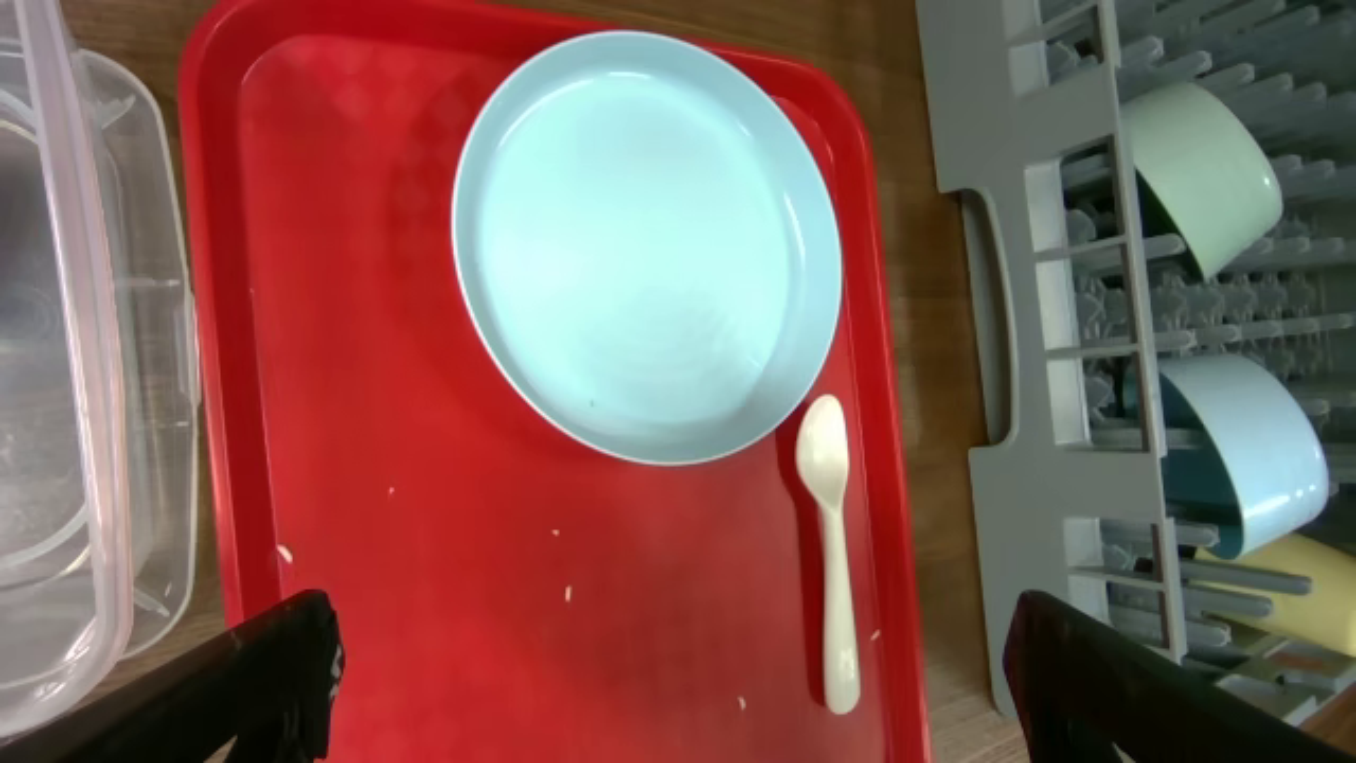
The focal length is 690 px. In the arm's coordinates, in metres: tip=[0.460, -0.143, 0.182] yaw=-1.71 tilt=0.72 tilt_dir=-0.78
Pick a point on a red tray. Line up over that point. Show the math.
Red tray: at (450, 516)
Spot straight below the gripper: (445, 511)
Error right in the picture ≈ 0.001 m
Error up in the picture ≈ -0.002 m
Picture right, in the arm's axes = (cos(yaw), sin(yaw)) = (cos(-1.71), sin(-1.71)) = (-0.139, -0.990)
Picture up, in the arm's axes = (-sin(yaw), cos(yaw)) = (0.990, -0.139)
Move = error right × picture right + error up × picture up = 0.001 × (-0.139, -0.990) + (-0.002) × (0.990, -0.139) = (-0.002, -0.001) m
Goal = tip + move = (0.460, -0.143) + (-0.002, -0.001) = (0.458, -0.144) m
Distance to move = √((-0.002)² + (-0.001)²) = 0.002 m
Already lined up (within 0.02 m)? 0.002 < 0.02, so yes
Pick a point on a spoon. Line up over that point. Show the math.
Spoon: at (821, 444)
Spot straight below the gripper: (445, 511)
Error right in the picture ≈ 0.175 m
Error up in the picture ≈ 0.028 m
Picture right, in the arm's axes = (cos(yaw), sin(yaw)) = (cos(-1.71), sin(-1.71)) = (-0.139, -0.990)
Picture up, in the arm's axes = (-sin(yaw), cos(yaw)) = (0.990, -0.139)
Move = error right × picture right + error up × picture up = 0.175 × (-0.139, -0.990) + 0.028 × (0.990, -0.139) = (0.003, -0.177) m
Goal = tip + move = (0.460, -0.143) + (0.003, -0.177) = (0.463, -0.320) m
Distance to move = √(0.003² + (-0.177)²) = 0.177 m
Already lined up (within 0.02 m)? 0.177 ≥ 0.02, so no
